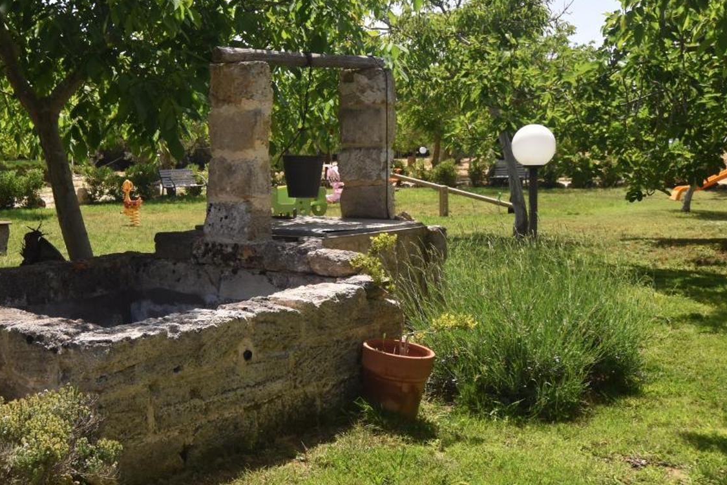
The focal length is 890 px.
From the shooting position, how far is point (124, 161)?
1071 inches

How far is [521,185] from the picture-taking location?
44.6 feet

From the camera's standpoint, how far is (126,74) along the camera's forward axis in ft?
20.0

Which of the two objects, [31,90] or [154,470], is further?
[31,90]

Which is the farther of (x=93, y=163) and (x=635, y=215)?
(x=93, y=163)

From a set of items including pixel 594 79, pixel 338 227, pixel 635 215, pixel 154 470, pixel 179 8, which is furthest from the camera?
pixel 635 215

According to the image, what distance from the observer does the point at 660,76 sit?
10478mm

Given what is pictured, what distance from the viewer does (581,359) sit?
5.59 metres

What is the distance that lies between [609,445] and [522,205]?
8.32m

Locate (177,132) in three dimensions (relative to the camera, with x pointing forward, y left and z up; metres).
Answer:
(6.21, 1.32, 0.78)

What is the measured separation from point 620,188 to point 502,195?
17.0ft

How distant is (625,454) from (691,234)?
1126 centimetres

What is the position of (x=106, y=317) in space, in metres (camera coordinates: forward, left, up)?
(6.01, 1.77, -0.52)

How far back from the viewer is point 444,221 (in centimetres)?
1638

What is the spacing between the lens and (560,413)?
534 centimetres

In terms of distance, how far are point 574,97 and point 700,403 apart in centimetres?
656

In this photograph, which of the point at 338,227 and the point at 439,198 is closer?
the point at 338,227

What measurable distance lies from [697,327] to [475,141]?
6.72 metres

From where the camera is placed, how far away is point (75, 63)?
6372mm

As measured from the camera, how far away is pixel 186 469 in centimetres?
414

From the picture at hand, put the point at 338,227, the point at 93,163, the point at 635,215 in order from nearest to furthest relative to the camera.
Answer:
1. the point at 338,227
2. the point at 635,215
3. the point at 93,163

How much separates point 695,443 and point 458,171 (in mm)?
28605

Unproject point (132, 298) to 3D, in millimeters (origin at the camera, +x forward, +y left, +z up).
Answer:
(6207, 1643, -398)
